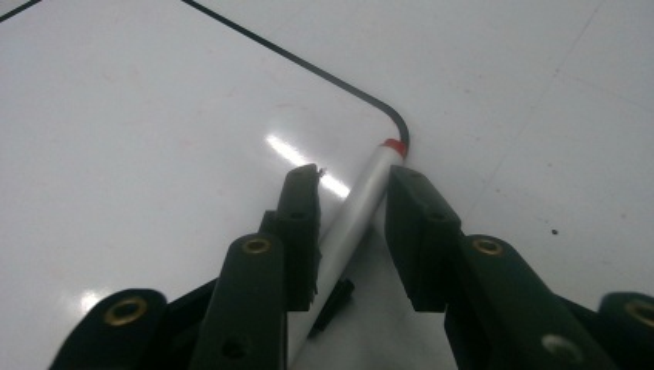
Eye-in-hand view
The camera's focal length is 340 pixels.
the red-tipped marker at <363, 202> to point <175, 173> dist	7.1 cm
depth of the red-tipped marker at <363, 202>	10.1 cm
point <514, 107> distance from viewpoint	13.9 cm
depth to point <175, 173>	12.3 cm
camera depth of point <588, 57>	15.2 cm
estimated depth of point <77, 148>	12.9 cm
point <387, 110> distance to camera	13.3 cm
